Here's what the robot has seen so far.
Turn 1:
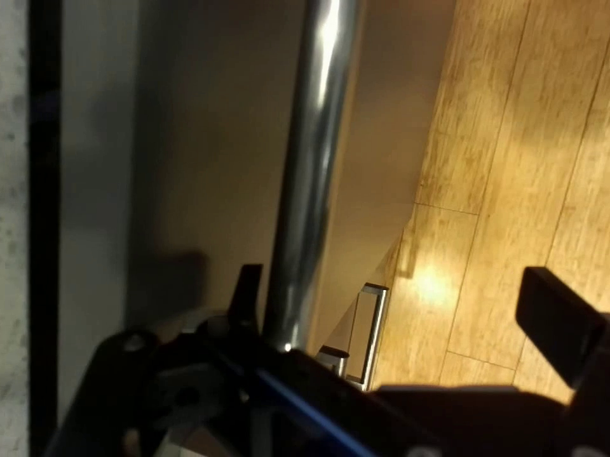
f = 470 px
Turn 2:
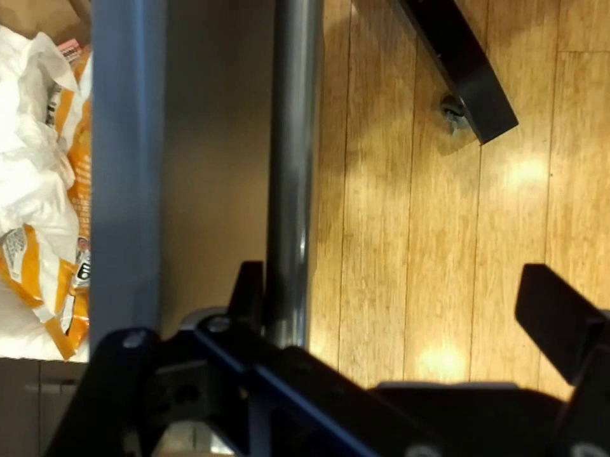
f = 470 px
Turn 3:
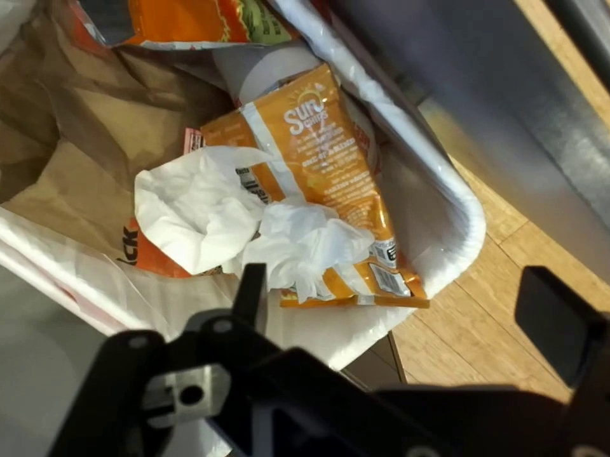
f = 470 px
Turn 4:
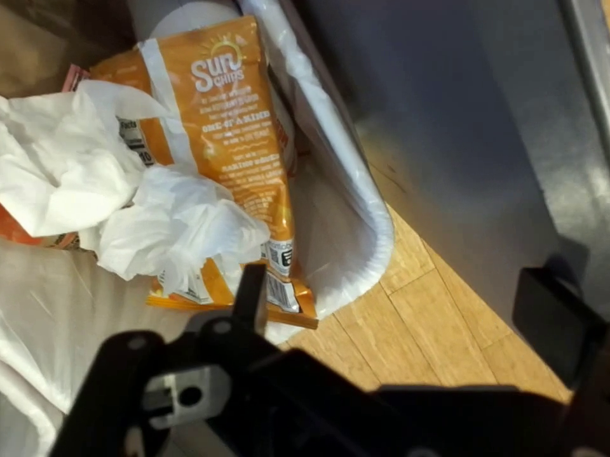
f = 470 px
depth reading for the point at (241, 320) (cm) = 12.2
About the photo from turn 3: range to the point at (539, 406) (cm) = 9.1
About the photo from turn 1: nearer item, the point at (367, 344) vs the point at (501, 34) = point at (367, 344)
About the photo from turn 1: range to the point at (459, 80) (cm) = 88.4
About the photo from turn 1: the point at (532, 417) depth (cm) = 8.8
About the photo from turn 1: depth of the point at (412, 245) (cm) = 96.5
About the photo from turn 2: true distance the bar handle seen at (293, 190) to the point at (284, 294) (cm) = 3.2
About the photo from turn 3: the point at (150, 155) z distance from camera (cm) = 32.9
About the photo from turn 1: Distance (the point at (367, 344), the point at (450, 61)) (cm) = 55.3
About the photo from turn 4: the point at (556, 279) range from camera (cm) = 14.5
